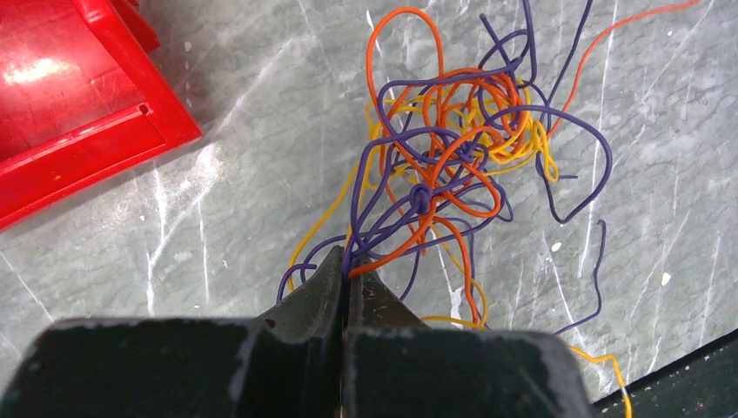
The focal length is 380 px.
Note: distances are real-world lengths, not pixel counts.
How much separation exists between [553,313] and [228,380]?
0.942ft

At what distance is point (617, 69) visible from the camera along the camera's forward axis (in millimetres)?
259

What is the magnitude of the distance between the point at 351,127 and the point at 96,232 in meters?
0.150

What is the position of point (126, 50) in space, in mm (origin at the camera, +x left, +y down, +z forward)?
(86, -57, 133)

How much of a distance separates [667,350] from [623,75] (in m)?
0.221

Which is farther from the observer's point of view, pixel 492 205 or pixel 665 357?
pixel 665 357

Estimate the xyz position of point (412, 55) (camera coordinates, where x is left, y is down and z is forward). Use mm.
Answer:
(-27, -94, 225)

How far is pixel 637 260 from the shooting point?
283 millimetres

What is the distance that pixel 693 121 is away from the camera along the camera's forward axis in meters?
0.279

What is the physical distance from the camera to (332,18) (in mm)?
213

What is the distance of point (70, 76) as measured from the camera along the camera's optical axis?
0.186m

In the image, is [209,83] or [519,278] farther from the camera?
[519,278]

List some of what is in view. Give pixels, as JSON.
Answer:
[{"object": "knot", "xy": [453, 158]}]

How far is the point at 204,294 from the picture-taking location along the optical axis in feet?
0.706

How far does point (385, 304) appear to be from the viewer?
0.089 metres

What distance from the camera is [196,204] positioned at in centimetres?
20.8

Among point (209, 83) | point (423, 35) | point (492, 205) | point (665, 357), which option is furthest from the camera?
point (665, 357)

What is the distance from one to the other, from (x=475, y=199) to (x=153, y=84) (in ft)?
0.622
